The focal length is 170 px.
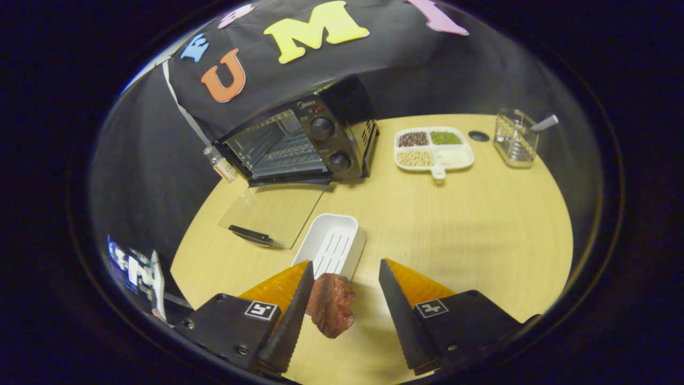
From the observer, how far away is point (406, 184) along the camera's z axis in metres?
0.290

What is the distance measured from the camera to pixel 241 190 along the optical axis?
0.517 m

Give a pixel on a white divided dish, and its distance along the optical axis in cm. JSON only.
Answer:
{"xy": [434, 149], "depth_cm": 30.1}

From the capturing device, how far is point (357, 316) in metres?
0.158

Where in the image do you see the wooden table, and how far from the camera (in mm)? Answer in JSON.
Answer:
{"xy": [470, 230], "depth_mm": 188}

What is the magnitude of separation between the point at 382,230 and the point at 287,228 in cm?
18.1

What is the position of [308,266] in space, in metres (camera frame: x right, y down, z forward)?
(-0.032, 0.068, 0.130)

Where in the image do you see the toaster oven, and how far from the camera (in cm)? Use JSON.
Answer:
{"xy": [302, 141], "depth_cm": 46.5}

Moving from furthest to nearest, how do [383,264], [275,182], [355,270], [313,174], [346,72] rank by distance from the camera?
[346,72] > [275,182] > [313,174] > [355,270] > [383,264]

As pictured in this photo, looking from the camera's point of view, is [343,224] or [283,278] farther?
[343,224]

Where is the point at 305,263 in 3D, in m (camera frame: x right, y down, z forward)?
(-0.035, 0.067, 0.132)

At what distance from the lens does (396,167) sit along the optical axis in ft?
1.087

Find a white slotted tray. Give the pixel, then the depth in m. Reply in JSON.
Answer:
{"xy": [331, 243], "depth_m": 0.245}

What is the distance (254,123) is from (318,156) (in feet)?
0.535

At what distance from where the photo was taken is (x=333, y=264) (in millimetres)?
220

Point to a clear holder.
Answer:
(515, 138)

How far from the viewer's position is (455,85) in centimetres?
37.4

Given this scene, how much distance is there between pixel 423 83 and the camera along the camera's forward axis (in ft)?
1.358

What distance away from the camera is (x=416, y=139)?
0.348m

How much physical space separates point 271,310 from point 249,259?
28.7 centimetres

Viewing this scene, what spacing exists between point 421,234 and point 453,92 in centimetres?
57.2
